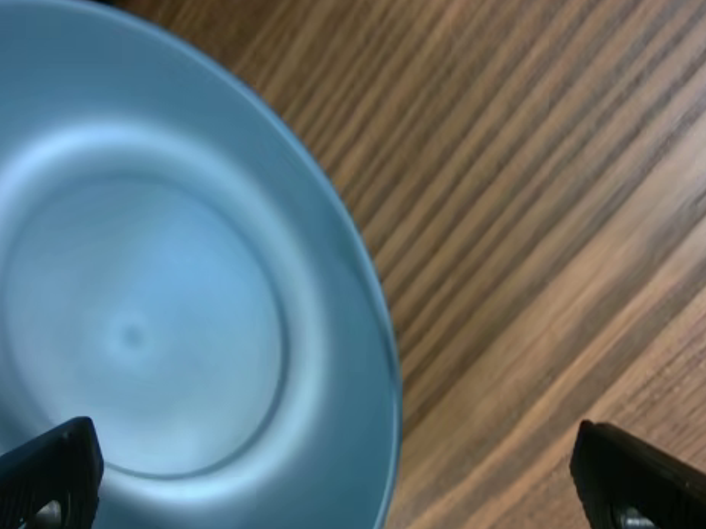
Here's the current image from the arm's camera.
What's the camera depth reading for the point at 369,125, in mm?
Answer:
Roughly 151 millimetres.
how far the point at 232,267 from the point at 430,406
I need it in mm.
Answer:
Roughly 81 millimetres.
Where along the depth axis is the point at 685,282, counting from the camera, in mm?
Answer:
Roughly 143 millimetres.
